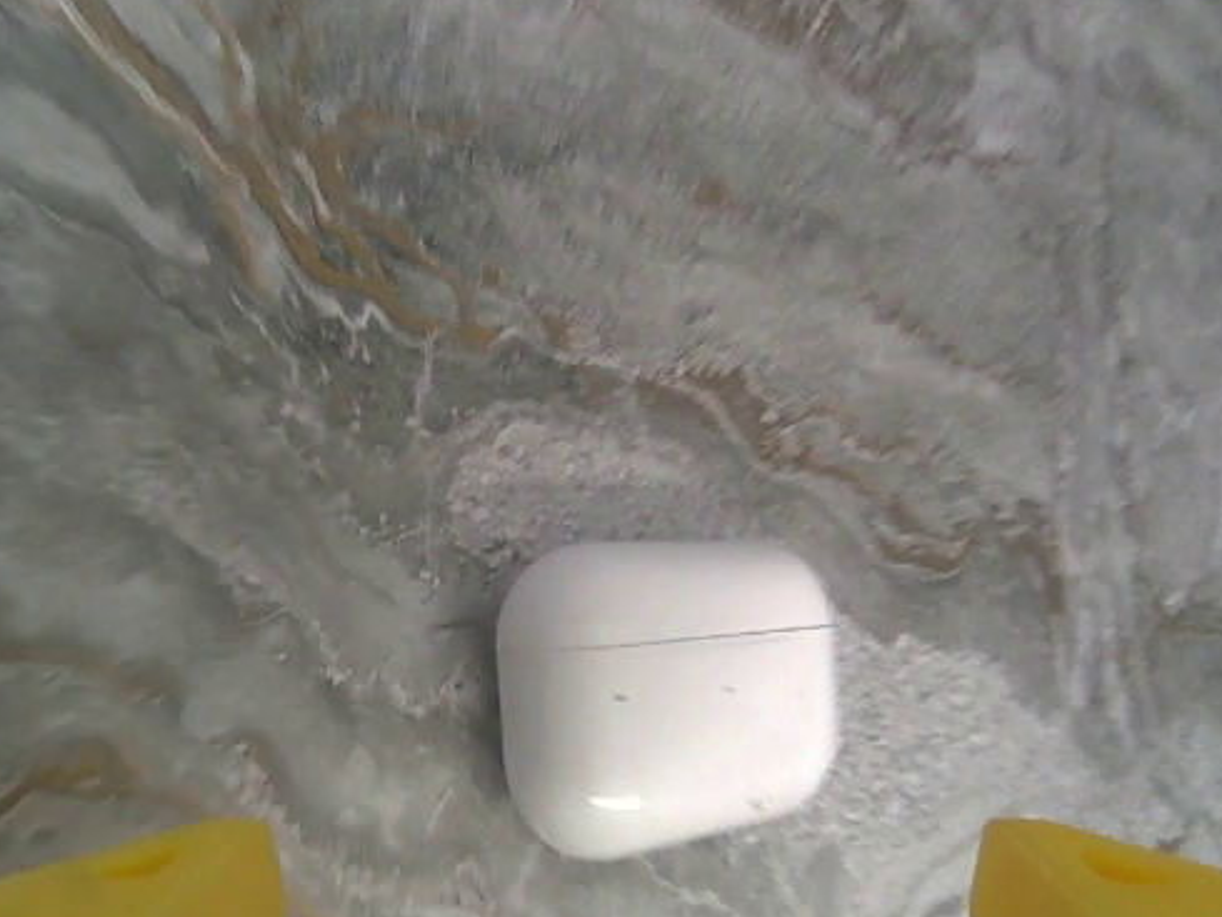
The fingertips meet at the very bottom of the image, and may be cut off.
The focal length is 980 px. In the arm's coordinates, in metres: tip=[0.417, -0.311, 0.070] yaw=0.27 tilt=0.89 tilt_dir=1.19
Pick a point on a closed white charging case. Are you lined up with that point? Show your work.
Closed white charging case: pixel (665, 693)
Spot straight below the gripper: (400, 830)
Gap right in the image ≈ 0.030 m
Gap up in the image ≈ 0.019 m
Image right, in the arm's axes = (cos(yaw), sin(yaw)) = (cos(0.27), sin(0.27)) = (0.964, 0.267)
Image up, in the arm's axes = (-sin(yaw), cos(yaw)) = (-0.267, 0.964)
Move = gap right × image right + gap up × image up = 0.030 × (0.964, 0.267) + 0.019 × (-0.267, 0.964) = (0.024, 0.026) m
New position = tip + move = (0.417, -0.311) + (0.024, 0.026) = (0.441, -0.285) m
Length of the move = √(0.024² + 0.026²) = 0.035 m
Lined up (within 0.02 m)? 0.035 ≥ 0.02, so no
